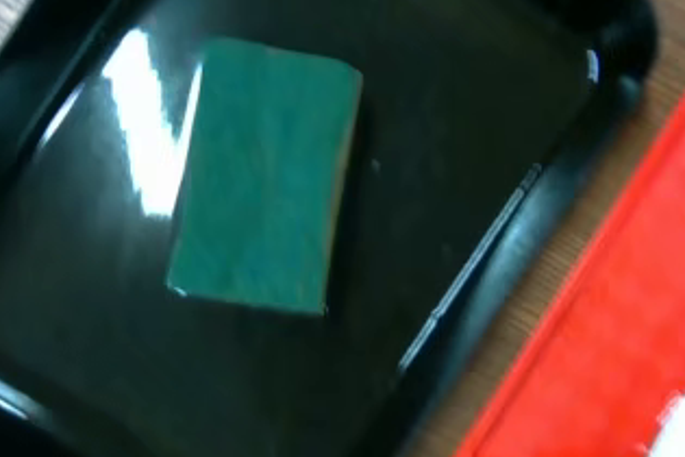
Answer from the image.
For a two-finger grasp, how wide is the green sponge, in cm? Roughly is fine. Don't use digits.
Five centimetres.

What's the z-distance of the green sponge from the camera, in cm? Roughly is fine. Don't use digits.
Twenty-five centimetres.

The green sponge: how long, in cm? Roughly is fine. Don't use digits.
Nine centimetres.

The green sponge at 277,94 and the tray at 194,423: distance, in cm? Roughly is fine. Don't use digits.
Thirteen centimetres.

